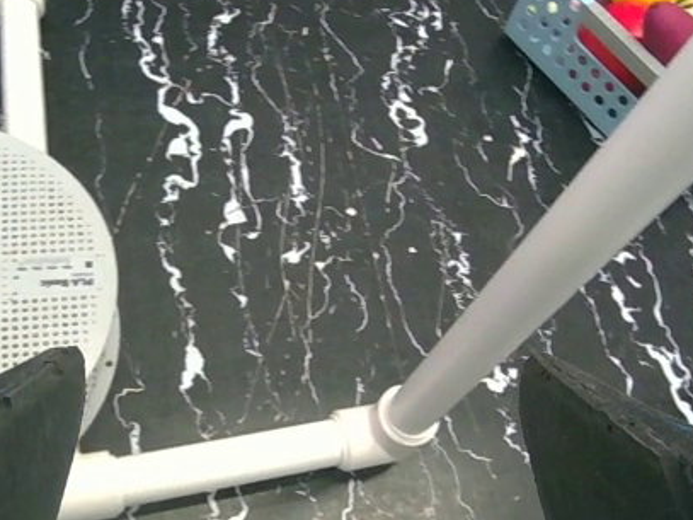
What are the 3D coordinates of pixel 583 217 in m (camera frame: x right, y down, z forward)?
(0.070, -0.012, 0.222)

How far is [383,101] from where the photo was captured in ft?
1.84

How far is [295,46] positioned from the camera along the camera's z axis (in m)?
0.57

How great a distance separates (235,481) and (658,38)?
0.41 meters

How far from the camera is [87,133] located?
0.48 meters

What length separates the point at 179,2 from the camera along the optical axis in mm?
559

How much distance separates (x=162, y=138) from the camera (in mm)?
494

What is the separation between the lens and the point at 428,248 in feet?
1.66

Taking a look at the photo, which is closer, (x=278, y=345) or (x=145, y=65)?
(x=278, y=345)

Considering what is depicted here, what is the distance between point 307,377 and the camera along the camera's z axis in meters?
0.44

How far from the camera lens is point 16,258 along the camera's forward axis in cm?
35.6

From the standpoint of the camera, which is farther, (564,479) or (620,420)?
(564,479)

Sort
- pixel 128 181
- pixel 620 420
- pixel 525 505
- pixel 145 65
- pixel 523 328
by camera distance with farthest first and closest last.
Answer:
pixel 145 65 > pixel 128 181 > pixel 525 505 > pixel 523 328 > pixel 620 420

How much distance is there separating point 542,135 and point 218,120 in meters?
0.25

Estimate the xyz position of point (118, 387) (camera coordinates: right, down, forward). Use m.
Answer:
(-0.128, 0.072, 0.405)

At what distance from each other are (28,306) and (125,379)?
82mm

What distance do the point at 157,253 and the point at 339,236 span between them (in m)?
0.12

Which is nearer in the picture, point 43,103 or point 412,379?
point 412,379

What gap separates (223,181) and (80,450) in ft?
0.64

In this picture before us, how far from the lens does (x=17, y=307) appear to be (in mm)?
345

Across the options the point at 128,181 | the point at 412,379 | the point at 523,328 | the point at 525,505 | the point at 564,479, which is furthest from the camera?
the point at 128,181

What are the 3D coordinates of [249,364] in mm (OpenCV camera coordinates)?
(-58, 61, 432)

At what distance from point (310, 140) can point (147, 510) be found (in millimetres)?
273
